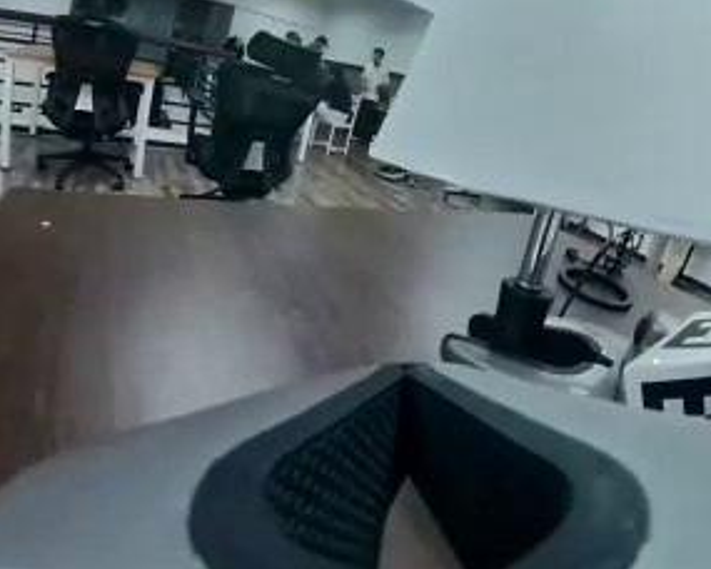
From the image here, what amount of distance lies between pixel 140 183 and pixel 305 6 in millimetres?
4188

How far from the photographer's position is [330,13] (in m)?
4.556

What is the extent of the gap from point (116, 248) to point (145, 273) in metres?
0.060

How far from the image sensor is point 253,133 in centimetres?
158.1

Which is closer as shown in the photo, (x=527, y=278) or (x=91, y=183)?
(x=527, y=278)

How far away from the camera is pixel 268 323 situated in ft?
1.201

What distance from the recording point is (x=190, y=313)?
347 mm

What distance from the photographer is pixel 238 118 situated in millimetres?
1501

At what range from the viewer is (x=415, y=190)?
3762mm

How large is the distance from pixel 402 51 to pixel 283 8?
2076 mm

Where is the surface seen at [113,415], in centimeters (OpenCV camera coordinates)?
(-15.8, 9.3, 23.7)

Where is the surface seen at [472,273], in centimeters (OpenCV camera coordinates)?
(18.2, -1.3, 57.8)

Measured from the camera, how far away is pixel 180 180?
2473mm

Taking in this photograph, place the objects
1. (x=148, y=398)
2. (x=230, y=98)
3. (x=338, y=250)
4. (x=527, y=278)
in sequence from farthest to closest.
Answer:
(x=230, y=98) → (x=338, y=250) → (x=148, y=398) → (x=527, y=278)

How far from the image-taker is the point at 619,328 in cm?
50.9

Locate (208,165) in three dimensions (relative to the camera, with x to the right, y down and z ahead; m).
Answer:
(-0.706, -0.529, 1.675)

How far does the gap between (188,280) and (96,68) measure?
2.029m

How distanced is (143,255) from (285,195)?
2.490 m

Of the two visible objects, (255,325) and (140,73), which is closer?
(255,325)

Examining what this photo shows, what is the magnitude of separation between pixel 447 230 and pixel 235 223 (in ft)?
1.343

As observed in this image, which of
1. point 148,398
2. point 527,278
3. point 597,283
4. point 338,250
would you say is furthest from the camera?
point 597,283

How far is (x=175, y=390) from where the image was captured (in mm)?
272

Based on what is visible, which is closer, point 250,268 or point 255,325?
point 255,325
